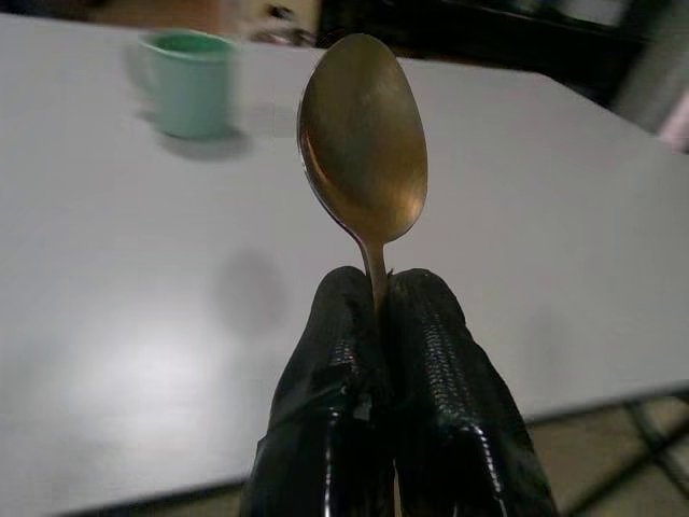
The segment joining the gold spoon at pixel (364, 141) and the surface at (38, 474) has a length of 18.6 centimetres.
Between the gold spoon at pixel (364, 141) and the surface at (124, 408), the greater distance from the camera belongs to the surface at (124, 408).
In this photo, of the surface at (17, 458) and the surface at (251, 164), the one closer to the camera is the surface at (17, 458).
From where the picture was taken, the surface at (222, 57) is about 37.8 centimetres away.
Seen from the camera, the surface at (107, 390) lies at a depth of 20.7 centimetres.
The surface at (38, 474) is at a depth of 17.6 centimetres.
